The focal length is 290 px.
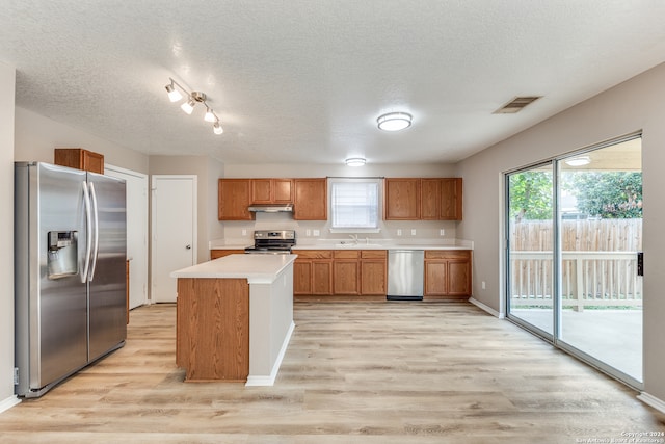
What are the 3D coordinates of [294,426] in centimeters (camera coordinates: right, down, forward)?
(-24, 130, 185)

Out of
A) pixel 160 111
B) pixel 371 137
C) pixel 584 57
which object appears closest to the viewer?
pixel 584 57

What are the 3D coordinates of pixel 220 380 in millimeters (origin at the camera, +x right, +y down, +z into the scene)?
(-908, 1284, 2375)

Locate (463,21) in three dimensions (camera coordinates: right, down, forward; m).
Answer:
(0.71, -1.09, 1.59)

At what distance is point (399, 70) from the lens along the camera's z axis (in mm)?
2102

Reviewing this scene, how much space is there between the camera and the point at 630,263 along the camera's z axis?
8.24 feet

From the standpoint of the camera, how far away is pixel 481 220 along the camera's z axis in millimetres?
4531

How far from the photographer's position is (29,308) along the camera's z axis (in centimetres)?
209

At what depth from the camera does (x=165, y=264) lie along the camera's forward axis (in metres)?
4.69

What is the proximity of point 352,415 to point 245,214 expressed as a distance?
3.99 metres

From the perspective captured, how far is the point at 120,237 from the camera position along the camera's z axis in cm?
289

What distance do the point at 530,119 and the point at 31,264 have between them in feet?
15.0

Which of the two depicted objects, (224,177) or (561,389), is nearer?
(561,389)

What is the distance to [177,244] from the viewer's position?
4.71m

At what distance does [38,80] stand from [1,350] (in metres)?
2.00

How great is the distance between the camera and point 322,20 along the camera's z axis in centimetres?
158

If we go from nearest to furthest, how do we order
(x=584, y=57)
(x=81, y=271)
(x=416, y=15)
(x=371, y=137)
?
1. (x=416, y=15)
2. (x=584, y=57)
3. (x=81, y=271)
4. (x=371, y=137)

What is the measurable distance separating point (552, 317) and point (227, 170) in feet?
17.7

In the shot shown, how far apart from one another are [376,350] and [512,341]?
154cm

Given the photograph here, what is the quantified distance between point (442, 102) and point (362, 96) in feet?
2.50

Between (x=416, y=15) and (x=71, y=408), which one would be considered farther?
(x=71, y=408)

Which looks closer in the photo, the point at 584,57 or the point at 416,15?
the point at 416,15

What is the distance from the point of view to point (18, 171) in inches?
82.2
